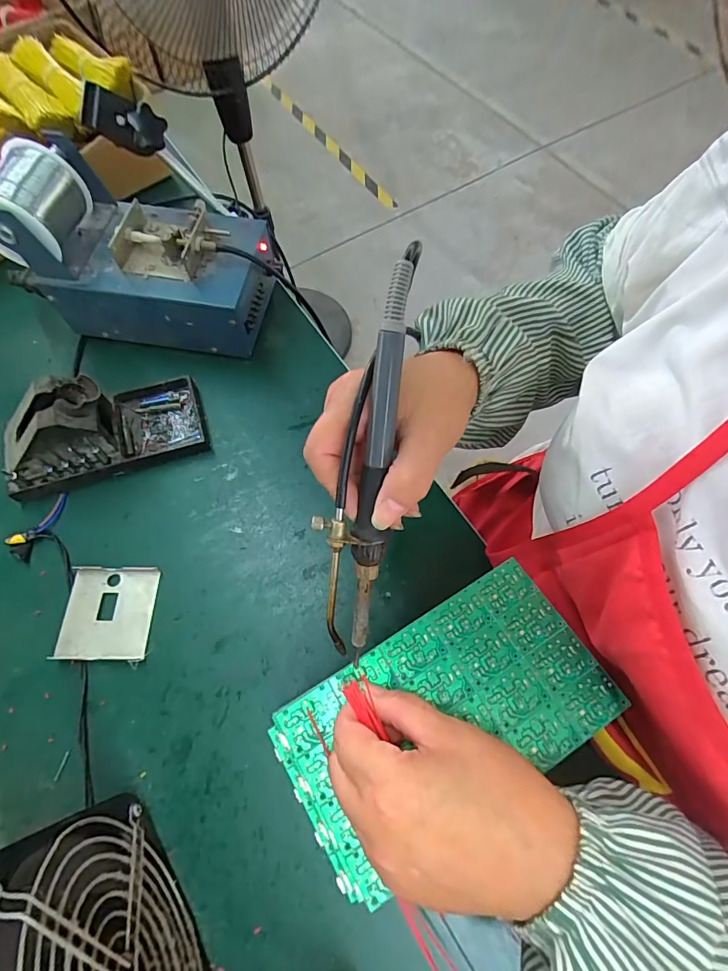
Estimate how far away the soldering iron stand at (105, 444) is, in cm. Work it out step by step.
Opposite edges: (3, 449), (202, 403)
Physical size ~ 17.0 cm
Apparent size = sqrt((202 - 3)**2 + (449 - 403)**2) = 204 px
Focal length ~ 450 px
Distance = focal length * physical size / apparent size = 450 * 17.0 / 204 = 37.5 cm
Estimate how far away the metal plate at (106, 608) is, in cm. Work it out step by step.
Opposite edges: (51, 658), (159, 570)
Physical size ~ 10.6 cm
Apparent size = sqrt((159 - 51)**2 + (658 - 570)**2) = 139 px
Distance = focal length * physical size / apparent size = 450 * 10.6 / 139 = 34.3 cm
